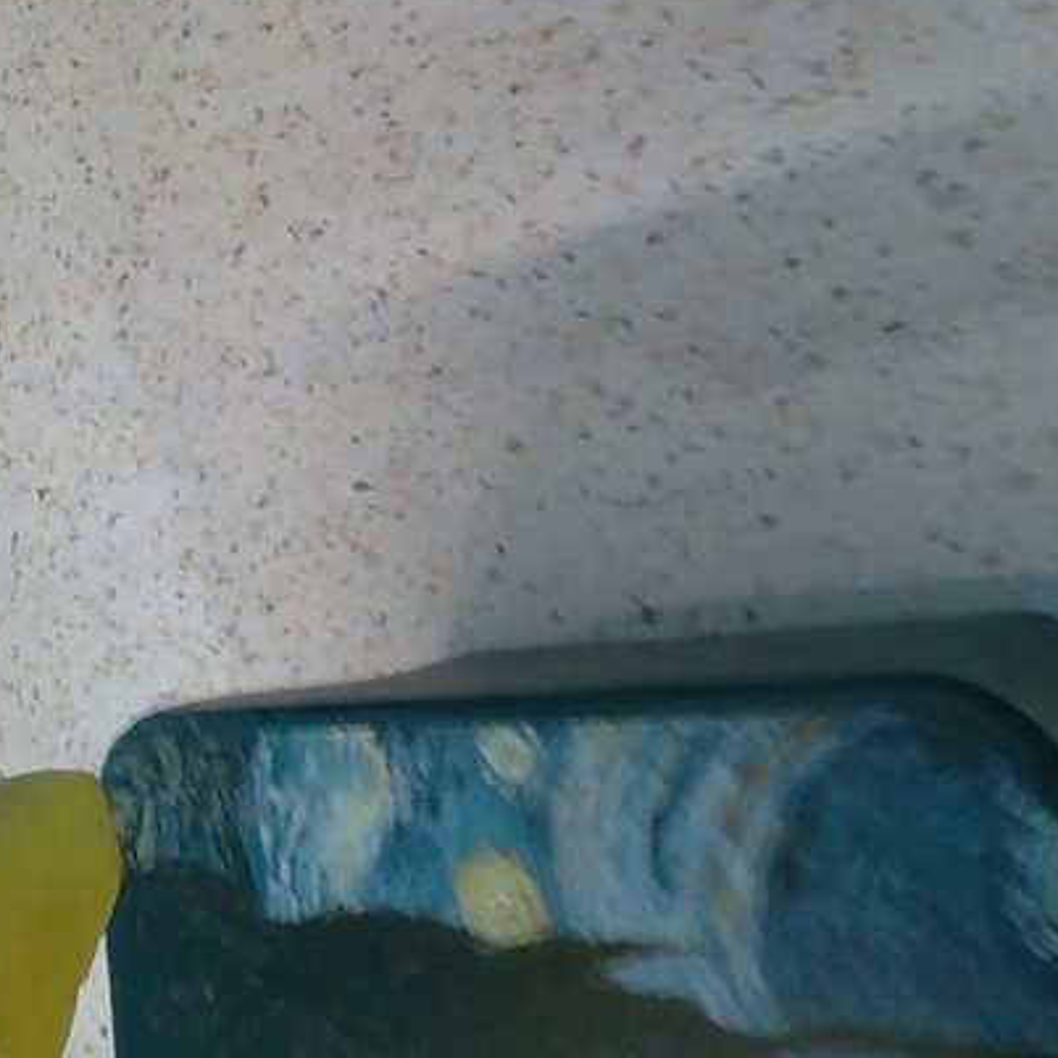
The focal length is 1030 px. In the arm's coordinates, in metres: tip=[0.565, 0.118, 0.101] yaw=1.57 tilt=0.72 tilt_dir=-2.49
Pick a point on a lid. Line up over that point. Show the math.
Lid: pixel (627, 861)
Spot straight below the gripper: (664, 795)
Error right in the image ≈ -0.005 m
Error up in the image ≈ -0.008 m
Image right, in the arm's axes = (cos(yaw), sin(yaw)) = (cos(1.57), sin(1.57)) = (0.001, 1.000)
Image up, in the arm's axes = (-sin(yaw), cos(yaw)) = (-1.000, 0.001)
Move = error right × image right + error up × image up = -0.005 × (0.001, 1.000) + (-0.008) × (-1.000, 0.001) = (0.008, -0.005) m
Goal = tip + move = (0.565, 0.118) + (0.008, -0.005) = (0.573, 0.113) m
Length of the move = √(0.008² + (-0.005)²) = 0.009 m
Lined up to begin with (within 0.02 m)? 0.009 < 0.02, so yes
